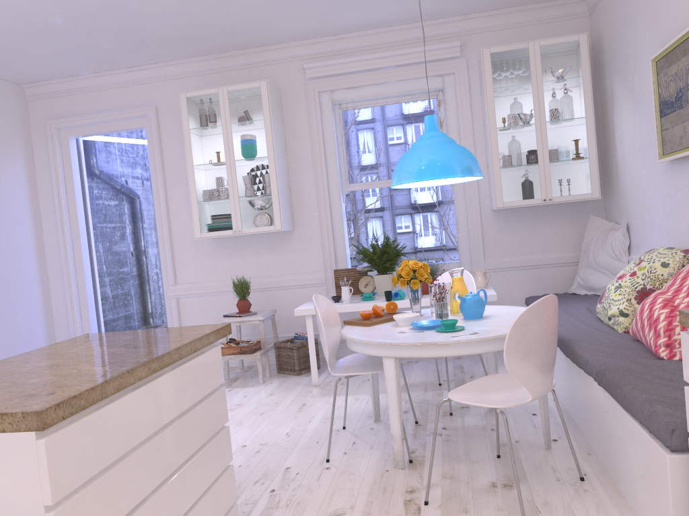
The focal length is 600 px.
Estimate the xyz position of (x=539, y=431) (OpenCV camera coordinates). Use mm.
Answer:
(1049, 933, 3213)

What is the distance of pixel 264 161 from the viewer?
17.0 feet

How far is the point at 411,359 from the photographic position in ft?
17.3

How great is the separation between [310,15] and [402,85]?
41.6 inches

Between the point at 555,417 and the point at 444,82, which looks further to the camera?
the point at 444,82

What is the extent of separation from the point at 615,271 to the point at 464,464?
2.43 metres

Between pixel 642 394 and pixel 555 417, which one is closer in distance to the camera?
pixel 642 394

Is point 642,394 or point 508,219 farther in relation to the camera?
point 508,219

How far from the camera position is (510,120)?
4.81 metres

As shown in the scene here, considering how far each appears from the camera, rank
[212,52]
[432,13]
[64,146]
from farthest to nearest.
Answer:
[64,146] > [212,52] > [432,13]

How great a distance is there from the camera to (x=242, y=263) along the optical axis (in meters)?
5.68

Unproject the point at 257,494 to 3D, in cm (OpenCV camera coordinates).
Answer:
(-40, 109, 276)

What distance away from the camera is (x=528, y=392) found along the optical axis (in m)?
2.49

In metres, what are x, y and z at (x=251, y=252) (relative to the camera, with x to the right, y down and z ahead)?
(-0.88, -0.05, 5.65)

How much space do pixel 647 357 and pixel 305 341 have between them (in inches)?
118

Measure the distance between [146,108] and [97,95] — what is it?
546 millimetres

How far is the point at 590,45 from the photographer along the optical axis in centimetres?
504

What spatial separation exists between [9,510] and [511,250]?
455cm

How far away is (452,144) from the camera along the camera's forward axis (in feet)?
11.4

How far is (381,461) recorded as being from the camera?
3.00 metres

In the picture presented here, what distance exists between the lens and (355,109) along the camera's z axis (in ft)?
18.2

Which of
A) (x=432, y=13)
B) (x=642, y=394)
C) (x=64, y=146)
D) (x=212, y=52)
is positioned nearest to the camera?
(x=642, y=394)

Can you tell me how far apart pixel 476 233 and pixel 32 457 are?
444 cm
